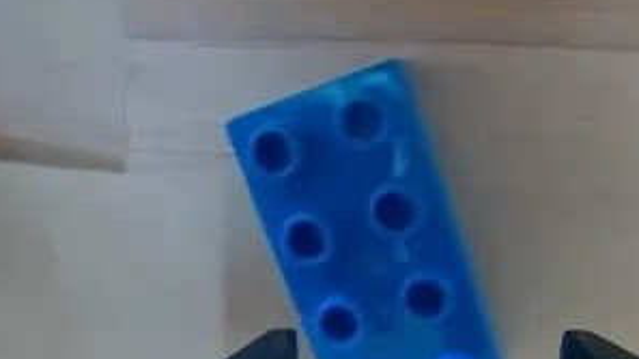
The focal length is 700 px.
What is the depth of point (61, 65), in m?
0.141
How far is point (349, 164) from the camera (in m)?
0.117
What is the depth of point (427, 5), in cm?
12.8
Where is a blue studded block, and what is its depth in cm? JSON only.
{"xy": [366, 248], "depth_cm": 12.0}
